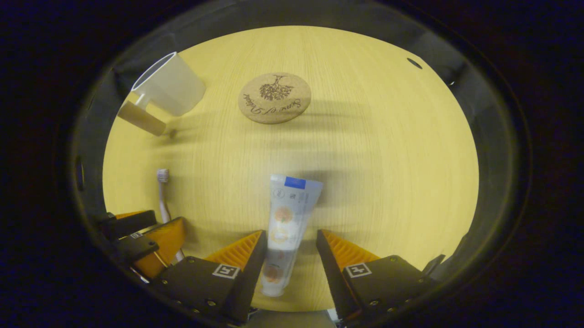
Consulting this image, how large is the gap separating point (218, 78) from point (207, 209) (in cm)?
24.8

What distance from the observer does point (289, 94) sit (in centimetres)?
17.8

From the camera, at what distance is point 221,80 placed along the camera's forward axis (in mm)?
187

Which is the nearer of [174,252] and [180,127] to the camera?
[174,252]

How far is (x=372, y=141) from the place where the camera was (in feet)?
0.54

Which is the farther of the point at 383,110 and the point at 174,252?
the point at 383,110

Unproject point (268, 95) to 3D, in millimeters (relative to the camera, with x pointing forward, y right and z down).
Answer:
(178, -28, -130)

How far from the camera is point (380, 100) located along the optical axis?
17.2 cm

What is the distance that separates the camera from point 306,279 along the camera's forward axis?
154mm

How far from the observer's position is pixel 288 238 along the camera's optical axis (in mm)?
123

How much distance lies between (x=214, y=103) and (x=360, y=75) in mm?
247

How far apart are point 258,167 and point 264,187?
26 mm

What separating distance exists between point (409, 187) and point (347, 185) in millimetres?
100

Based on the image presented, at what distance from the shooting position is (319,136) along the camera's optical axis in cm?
16.9

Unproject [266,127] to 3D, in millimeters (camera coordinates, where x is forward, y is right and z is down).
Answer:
(173, -27, -70)

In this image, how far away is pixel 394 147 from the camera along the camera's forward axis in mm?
164

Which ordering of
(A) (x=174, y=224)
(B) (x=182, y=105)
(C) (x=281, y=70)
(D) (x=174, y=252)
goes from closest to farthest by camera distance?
(D) (x=174, y=252) → (A) (x=174, y=224) → (B) (x=182, y=105) → (C) (x=281, y=70)
